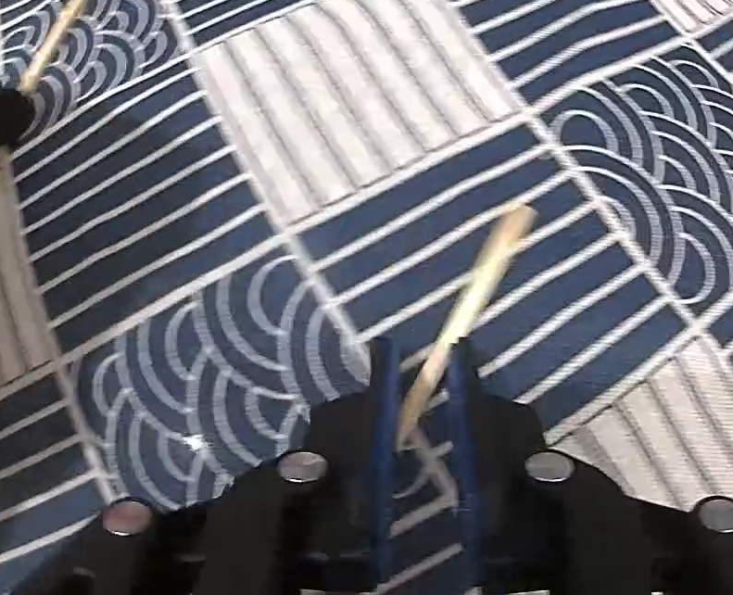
(1) Say how far the point at (385,275) is from the point at (728,34). Answer in inches. Round it.
Solution: Looks like 6in.
(2) Say how far the point at (656,20) is from the point at (438,184). Answer in inches. Round it.
Solution: Looks like 4in.
(3) Say how far the point at (116,448) is from the point at (373,491). Answer in inches. Round it.
Solution: Looks like 3in.
(4) Between the point at (116,448) and the point at (373,491), what's closest to the camera?
Solution: It's the point at (373,491).
(5) Is the point at (438,184) at less than 7.7in from the camera?
Solution: Yes.
(6) Along the viewing direction, how far away is the point at (728,34), in inches? Round it.
Solution: Close to 6in.
(7) What's the distance from my viewpoint to the point at (656,20), in inches? Round it.
Solution: 6in.
